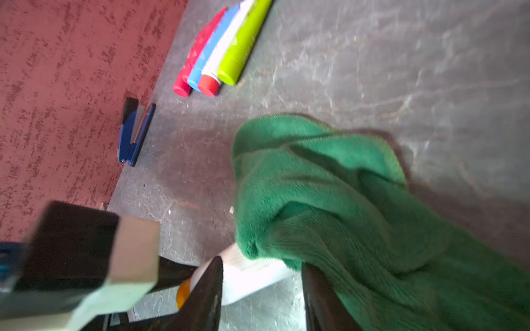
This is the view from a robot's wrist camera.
The approach-axis offset between the TCP and the green cloth at (x=330, y=201) is 2.6 cm.
Laterally, the green cloth at (x=330, y=201) lies away from the gripper tips by 4.0 cm right.
Seen from the wrist camera, the green cloth at (x=330, y=201) sits off the gripper axis vertically, at 2.0 cm up.
